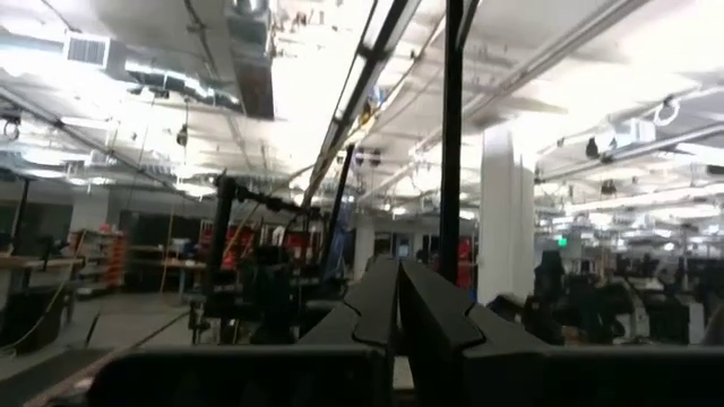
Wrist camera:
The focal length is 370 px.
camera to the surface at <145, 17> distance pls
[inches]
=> 109.0in, roughly.
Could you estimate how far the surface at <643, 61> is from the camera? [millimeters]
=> 2673mm.
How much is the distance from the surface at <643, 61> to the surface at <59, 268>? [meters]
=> Just about 5.253m.
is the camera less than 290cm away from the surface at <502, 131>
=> No.
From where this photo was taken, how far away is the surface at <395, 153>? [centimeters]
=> About 464.5cm from the camera.
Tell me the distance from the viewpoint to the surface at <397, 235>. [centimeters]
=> Somewhere near 477.0cm.
